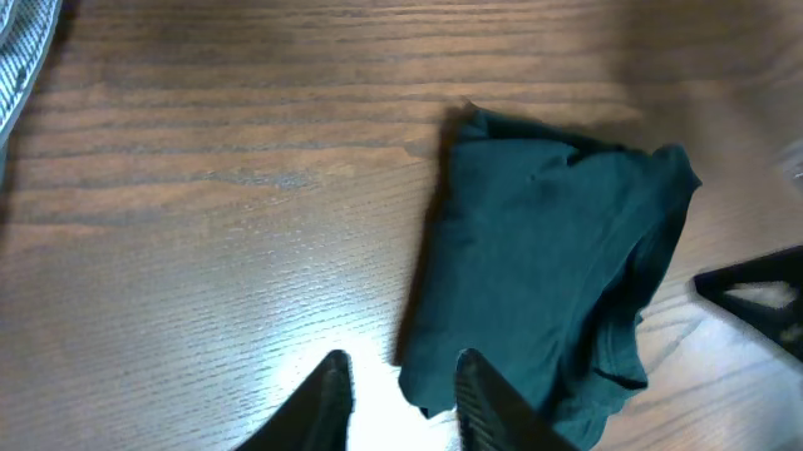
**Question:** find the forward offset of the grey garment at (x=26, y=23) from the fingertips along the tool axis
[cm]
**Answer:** 11.2 cm

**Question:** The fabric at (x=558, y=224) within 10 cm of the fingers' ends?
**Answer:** no

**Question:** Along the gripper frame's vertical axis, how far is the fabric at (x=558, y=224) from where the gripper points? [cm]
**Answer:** 3.5 cm down

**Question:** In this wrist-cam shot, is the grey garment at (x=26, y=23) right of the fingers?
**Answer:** no

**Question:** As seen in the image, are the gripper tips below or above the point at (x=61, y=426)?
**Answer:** above

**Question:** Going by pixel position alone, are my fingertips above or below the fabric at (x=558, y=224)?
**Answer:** below

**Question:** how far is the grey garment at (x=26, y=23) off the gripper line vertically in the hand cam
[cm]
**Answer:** 7.4 cm up

